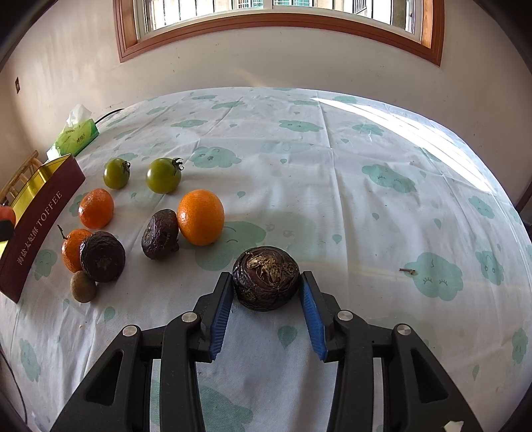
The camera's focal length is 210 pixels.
the dark wrinkly fruit at column 266, row 279 span across - 1.5 inches
the small orange at column 200, row 210 span across - 1.3 inches
lens-to-dark wrinkly fruit at column 266, row 279 distance - 4.1 inches
the small orange at column 200, row 210 depth from viewpoint - 5.1 inches
